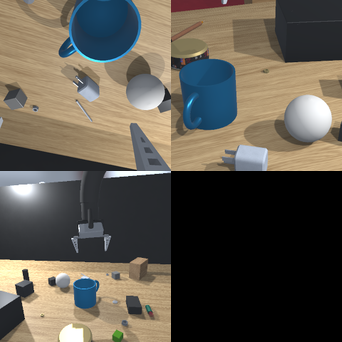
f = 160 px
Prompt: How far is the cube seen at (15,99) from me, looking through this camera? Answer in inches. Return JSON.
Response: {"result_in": 13.2}

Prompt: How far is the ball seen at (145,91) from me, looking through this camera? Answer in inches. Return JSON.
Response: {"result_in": 10.8}

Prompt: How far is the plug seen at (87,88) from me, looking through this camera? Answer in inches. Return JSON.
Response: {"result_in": 12.0}

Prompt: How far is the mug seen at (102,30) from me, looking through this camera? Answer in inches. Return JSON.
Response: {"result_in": 10.4}

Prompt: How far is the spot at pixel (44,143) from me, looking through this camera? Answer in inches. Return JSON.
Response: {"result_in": 19.6}

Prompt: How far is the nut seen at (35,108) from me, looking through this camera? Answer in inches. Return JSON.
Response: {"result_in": 15.7}

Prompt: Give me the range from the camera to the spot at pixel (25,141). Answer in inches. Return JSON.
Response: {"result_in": 19.5}

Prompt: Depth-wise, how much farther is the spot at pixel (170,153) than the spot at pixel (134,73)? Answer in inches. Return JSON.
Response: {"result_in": 7.3}

